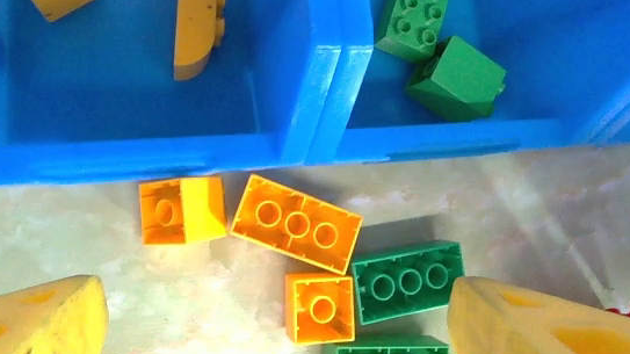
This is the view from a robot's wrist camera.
### Reading the photo as a north-up map, which of the small green brick near (x=458, y=85) or the green lego near (x=414, y=12) would you reach first when walking in from its southern edge?
The small green brick

### In image pixels, stepping by dx = x of the green lego near (x=414, y=12) minus x of the orange lego near (x=277, y=216) moves you which way, left or right?
Right

### Should the operator aim the camera further left or right to push the green lego near (x=414, y=12) out of the frame sooner?
Left

### If the wrist camera rolled 180 degrees about its lens axis, on which side of the small green brick near (x=458, y=85) would the orange lego near (x=277, y=216) appear, left or right?
Right

### After applying np.flipud to the image, which would appear higher, the green lego near (x=414, y=12) or the small green brick near (x=458, y=85)?
The small green brick

